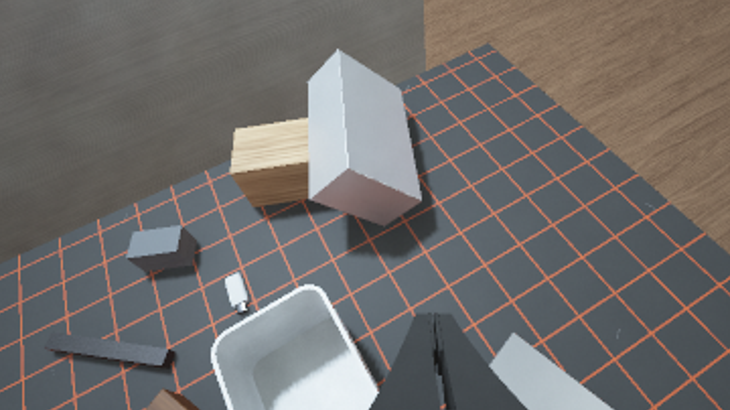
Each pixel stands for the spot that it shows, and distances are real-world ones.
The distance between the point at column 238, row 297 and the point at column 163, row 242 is 8 cm.
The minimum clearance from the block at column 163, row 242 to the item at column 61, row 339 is 6 cm.
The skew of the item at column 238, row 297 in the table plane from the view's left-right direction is 66°.
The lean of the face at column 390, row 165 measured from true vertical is 41°.
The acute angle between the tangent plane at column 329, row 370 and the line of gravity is 90°.
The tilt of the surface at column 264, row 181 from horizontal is 90°.
